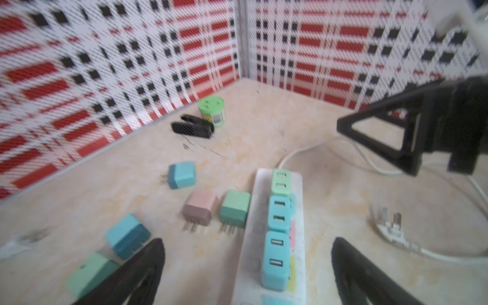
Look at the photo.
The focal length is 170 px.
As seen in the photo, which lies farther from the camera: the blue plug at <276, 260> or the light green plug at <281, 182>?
the light green plug
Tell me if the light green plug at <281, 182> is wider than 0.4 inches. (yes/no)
yes
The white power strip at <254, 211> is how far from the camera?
roughly 9.8 inches
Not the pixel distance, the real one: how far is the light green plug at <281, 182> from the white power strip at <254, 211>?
roughly 2.4 inches
